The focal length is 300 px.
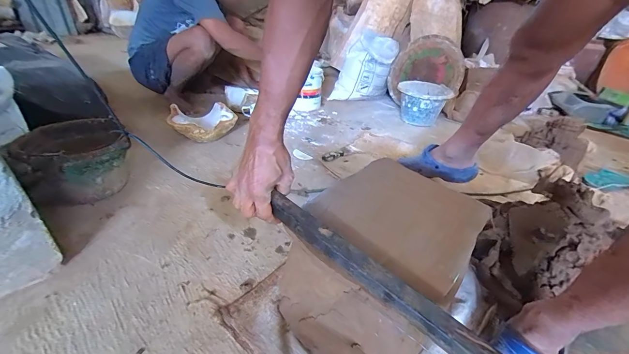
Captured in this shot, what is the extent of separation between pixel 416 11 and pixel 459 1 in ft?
0.747

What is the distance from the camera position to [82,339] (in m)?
0.512

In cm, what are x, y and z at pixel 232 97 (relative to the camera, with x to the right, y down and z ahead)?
(-39.9, -38.2, 142.7)

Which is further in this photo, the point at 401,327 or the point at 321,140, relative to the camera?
the point at 321,140

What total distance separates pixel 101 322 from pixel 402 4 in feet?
6.650

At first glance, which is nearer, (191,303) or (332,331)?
(332,331)

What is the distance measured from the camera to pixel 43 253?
1.969 feet

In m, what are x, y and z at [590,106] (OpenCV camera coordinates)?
(1.463, -0.376, 1.565)

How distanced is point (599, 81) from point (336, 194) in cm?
218.7

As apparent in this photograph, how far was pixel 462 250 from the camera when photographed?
0.457 metres

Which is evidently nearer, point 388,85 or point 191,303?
point 191,303

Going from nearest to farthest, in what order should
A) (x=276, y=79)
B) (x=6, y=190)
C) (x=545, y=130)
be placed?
(x=276, y=79) < (x=6, y=190) < (x=545, y=130)

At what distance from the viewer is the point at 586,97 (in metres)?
1.629

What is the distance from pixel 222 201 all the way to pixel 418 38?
1.381m

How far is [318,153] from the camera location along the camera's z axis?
110.4 cm

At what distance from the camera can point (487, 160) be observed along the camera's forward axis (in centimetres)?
109.5

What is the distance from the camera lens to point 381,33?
73.49 inches

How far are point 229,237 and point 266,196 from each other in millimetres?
345

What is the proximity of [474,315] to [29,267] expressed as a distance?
2.892 feet

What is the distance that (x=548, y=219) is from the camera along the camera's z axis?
1.853ft

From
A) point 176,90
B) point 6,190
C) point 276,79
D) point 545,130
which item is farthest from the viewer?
point 176,90

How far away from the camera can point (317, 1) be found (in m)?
0.372

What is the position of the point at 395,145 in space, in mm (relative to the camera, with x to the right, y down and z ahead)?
(321, -126, 1178)
